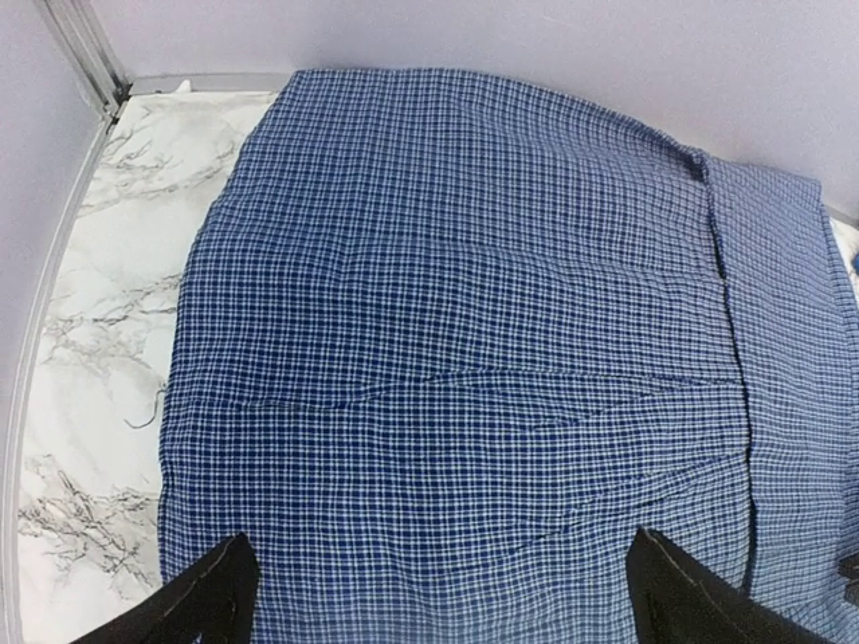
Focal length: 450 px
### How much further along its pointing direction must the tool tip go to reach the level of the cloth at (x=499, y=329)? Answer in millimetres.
About 200 mm

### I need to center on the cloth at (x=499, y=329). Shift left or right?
Right

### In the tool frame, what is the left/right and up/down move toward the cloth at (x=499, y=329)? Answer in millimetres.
38 mm to the right, 32 mm down

